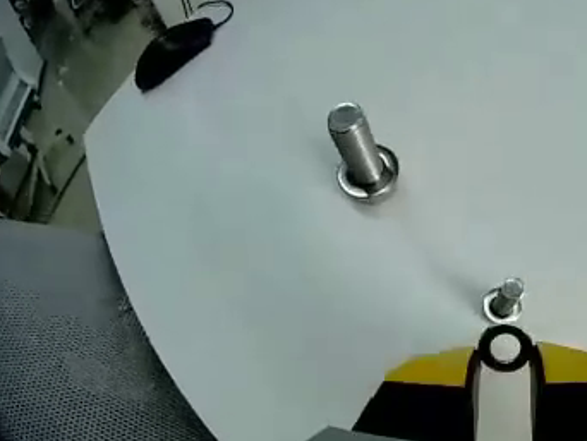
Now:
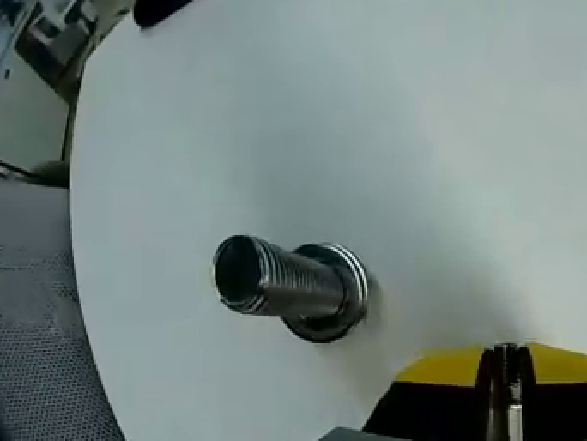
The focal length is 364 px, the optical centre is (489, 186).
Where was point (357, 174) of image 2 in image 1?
[371, 118]
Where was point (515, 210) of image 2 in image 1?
[469, 111]
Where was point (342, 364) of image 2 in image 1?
[390, 222]
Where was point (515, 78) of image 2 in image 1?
[448, 50]
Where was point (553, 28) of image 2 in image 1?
[462, 20]
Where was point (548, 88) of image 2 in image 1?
[468, 51]
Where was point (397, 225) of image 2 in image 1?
[403, 136]
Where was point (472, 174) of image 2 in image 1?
[439, 101]
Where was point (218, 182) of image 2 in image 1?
[269, 154]
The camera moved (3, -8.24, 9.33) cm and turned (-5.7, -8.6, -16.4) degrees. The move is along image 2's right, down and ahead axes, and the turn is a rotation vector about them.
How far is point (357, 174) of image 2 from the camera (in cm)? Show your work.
Same point in image 1: (371, 118)
Lens distortion: too large to triangulate
Depth ~ 15.0 cm
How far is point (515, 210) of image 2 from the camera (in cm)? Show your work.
Same point in image 1: (469, 111)
Lens distortion: small
Corrected for the turn = (469, 111) rotated by (5.7, 8.6, 16.4) degrees = (551, 77)
Parallax in y = 77 - 210 = -133 px
Pixels from centre = 77 - 186 = -109 px
Depth = (focal length * move down - pixels from centre * move ahead) / parallax = (364 * (-8.24) - (-109) * 9.33) / (-133) = (-2999.36 - (-1016.97)) / (-133) = -1982.39 / (-133) = 14.9 cm
